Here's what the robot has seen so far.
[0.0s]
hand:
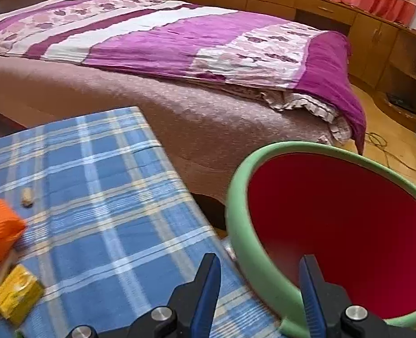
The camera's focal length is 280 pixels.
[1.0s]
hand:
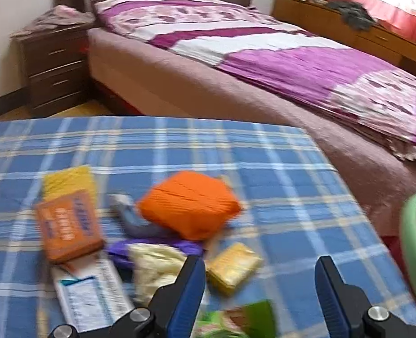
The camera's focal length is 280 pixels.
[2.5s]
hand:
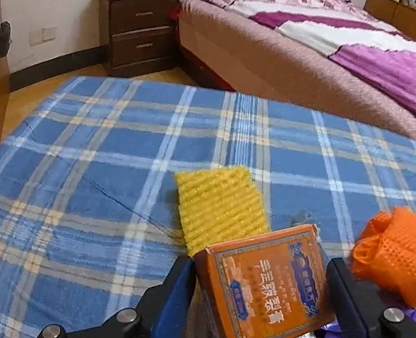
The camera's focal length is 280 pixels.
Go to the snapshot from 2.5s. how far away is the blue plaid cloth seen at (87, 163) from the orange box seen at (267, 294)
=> Roughly 0.185 m in a straight line.
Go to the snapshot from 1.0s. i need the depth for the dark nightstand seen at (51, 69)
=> 1.372 m or so.
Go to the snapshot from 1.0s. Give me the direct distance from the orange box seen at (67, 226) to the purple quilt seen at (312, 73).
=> It's about 0.897 m.
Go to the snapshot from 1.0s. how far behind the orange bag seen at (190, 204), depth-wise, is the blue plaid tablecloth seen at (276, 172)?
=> I'd say 0.127 m.
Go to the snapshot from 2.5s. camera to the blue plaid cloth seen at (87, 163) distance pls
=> It's roughly 0.220 m from the lens.
